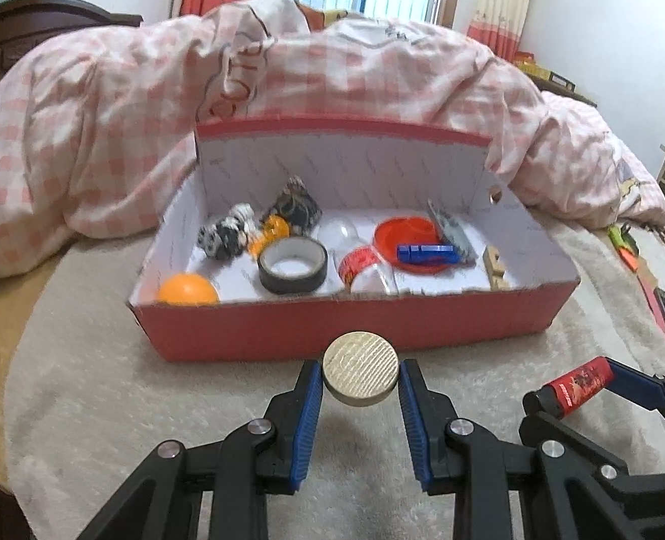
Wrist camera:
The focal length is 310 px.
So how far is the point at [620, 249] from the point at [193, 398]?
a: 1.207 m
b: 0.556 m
b: 0.556 m
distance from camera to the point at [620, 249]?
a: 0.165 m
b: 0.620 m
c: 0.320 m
c: 0.320 m
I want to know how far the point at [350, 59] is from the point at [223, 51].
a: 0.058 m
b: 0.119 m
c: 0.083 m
b: 0.119 m
